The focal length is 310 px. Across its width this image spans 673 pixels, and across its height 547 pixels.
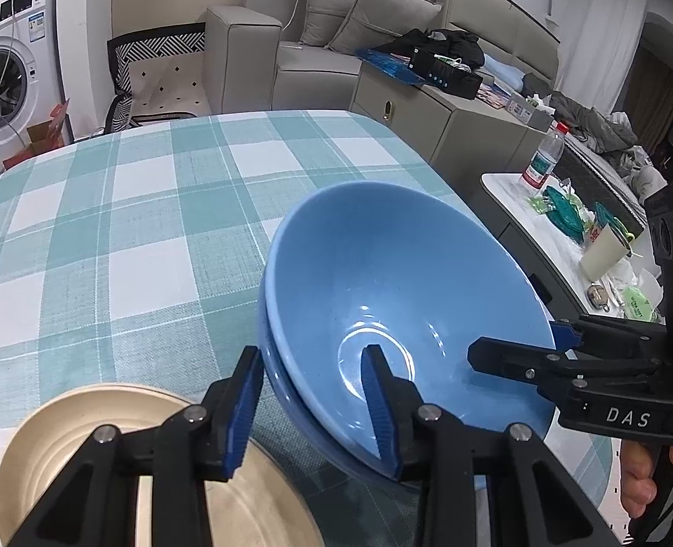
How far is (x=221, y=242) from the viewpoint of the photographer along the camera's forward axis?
0.262 m

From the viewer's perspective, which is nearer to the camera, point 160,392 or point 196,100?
point 160,392

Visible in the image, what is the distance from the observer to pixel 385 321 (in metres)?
0.201

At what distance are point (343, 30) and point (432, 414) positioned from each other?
5.170ft

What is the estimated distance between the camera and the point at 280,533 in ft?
0.402

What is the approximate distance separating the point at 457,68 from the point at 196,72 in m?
1.426

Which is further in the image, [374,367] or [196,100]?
[196,100]

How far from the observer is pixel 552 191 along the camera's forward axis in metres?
0.753

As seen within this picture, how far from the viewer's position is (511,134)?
2.395 ft

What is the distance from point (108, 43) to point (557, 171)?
232.8cm

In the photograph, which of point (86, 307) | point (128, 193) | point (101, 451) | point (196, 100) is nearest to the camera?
point (101, 451)

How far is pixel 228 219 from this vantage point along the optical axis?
28.1 centimetres

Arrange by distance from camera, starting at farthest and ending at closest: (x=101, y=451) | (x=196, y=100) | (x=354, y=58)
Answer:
(x=196, y=100) > (x=354, y=58) > (x=101, y=451)

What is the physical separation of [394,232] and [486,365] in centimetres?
10.0

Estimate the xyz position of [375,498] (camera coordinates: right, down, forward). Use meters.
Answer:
(0.028, 0.146, 0.164)

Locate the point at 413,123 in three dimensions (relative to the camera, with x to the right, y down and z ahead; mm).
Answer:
(204, -387, 725)

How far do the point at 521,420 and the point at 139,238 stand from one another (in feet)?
1.044

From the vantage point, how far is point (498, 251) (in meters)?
0.187

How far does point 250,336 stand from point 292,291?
0.093m

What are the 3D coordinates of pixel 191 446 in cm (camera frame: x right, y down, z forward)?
(-3.5, 4.3, 6.2)

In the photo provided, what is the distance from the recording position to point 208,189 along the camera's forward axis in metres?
0.302

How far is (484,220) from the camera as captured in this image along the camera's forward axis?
686mm
